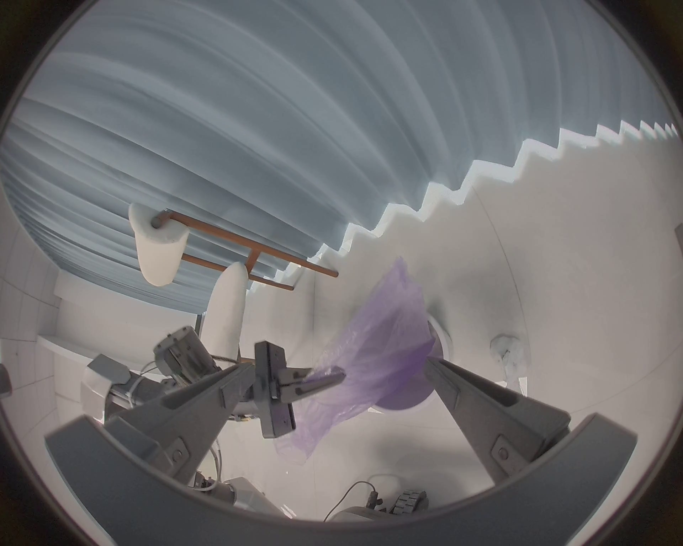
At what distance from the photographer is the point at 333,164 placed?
51.1 centimetres

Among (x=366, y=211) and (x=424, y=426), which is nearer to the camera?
(x=424, y=426)

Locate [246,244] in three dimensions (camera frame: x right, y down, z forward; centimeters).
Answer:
(-28.1, -9.0, 51.4)

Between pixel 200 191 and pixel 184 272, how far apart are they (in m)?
0.95

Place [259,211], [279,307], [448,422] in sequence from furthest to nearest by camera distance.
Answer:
[279,307] > [259,211] > [448,422]

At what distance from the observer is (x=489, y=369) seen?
350mm

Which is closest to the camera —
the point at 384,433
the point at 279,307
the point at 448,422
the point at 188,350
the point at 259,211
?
the point at 188,350

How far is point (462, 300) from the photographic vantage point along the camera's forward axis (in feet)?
1.48

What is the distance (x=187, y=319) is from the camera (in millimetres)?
2470

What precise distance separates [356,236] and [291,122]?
0.53m

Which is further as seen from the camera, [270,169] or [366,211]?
[366,211]

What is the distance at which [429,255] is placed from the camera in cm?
56.7

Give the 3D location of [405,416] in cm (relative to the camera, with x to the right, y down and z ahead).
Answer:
(19.5, 42.9, 45.3)

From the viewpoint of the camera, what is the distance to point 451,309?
1.520ft

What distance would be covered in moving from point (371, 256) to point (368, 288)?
0.13 meters

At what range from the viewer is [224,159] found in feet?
1.37

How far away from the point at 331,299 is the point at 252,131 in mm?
675

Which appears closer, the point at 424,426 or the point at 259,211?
the point at 424,426

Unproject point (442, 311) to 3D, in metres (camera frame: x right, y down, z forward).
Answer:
(0.291, 0.106, 0.481)

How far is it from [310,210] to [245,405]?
24.99 inches

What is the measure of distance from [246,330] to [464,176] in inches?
63.33

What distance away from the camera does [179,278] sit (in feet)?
3.95

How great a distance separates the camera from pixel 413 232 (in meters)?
0.63
